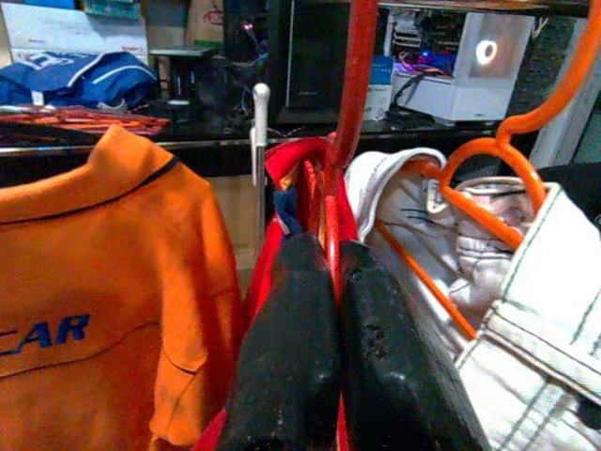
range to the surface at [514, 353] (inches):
5.8
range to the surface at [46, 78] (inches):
33.6
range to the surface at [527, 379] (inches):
5.6
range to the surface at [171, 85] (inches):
35.5
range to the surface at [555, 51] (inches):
40.4
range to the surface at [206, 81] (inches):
35.4
